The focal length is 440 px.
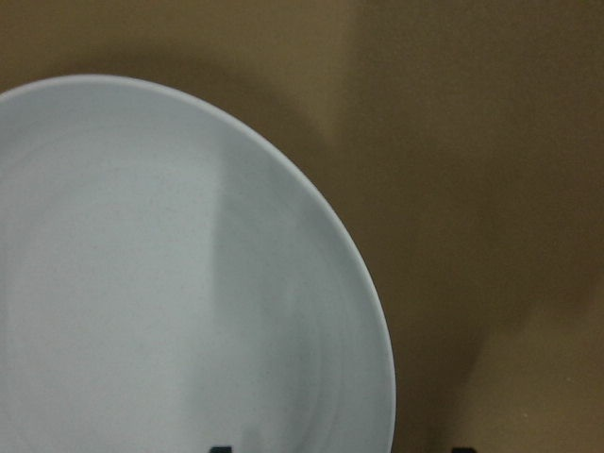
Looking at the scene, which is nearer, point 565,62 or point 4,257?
point 565,62

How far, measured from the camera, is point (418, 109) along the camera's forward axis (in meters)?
0.161

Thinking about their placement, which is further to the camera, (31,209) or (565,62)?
(31,209)

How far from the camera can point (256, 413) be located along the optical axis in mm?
190

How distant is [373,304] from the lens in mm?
150

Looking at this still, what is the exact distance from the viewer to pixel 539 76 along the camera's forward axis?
15.2 cm

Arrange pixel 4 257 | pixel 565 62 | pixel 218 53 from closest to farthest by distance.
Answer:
pixel 565 62, pixel 218 53, pixel 4 257

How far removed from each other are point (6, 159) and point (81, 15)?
6.7 centimetres

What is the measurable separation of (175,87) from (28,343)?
139 mm

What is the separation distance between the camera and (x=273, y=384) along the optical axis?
18.6cm

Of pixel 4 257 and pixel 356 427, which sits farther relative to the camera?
pixel 4 257

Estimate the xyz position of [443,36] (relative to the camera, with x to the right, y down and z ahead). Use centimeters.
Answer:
(5.0, -6.7, 15.6)

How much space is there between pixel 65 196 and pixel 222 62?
90 millimetres

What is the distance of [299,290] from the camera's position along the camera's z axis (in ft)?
0.572

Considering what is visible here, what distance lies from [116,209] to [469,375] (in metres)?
0.161

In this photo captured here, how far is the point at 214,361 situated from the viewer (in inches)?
7.49

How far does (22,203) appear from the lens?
19.1 cm

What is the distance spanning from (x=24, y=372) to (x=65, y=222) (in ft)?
0.259

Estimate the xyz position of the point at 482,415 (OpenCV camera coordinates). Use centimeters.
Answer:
(7.2, 7.7, 17.6)

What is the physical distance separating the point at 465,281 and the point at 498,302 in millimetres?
15

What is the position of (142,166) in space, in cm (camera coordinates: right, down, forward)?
(-6.6, -2.4, 18.0)

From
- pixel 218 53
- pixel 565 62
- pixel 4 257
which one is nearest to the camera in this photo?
pixel 565 62

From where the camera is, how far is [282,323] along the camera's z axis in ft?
0.590
